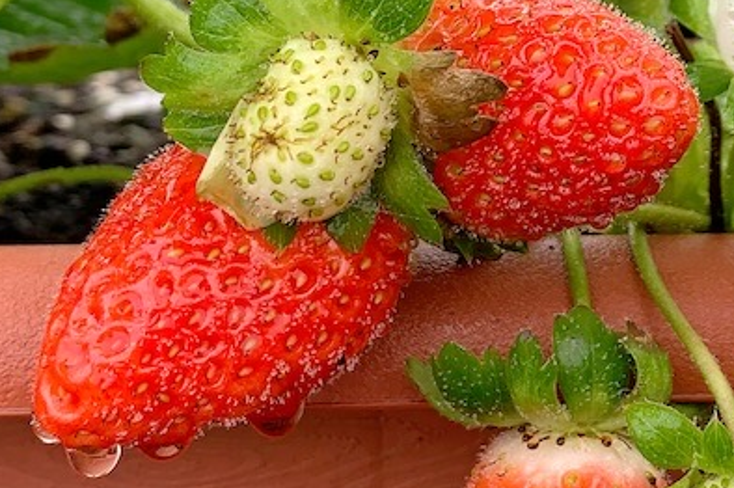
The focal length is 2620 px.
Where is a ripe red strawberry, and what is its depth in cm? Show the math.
Position in the image: (203, 317)
Edges: (40, 366), (405, 259)
Size in pixels = sqrt((405 - 40)^2 + (366 - 259)^2) = 380 px
Actual size ≈ 3.8 cm
Depth = focal length * actual size / size in pixels = 2620 * 3.8 / 380 = 26.2 cm
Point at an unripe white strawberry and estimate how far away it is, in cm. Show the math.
Position in the image: (302, 135)
Edges: (230, 211), (371, 60)
Size in pixels = sqrt((371 - 230)^2 + (211 - 60)^2) = 207 px
Actual size ≈ 2.0 cm
Depth = focal length * actual size / size in pixels = 2620 * 2.0 / 207 = 25.3 cm
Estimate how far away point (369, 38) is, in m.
0.26
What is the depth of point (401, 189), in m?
0.26
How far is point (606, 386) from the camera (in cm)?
27.2
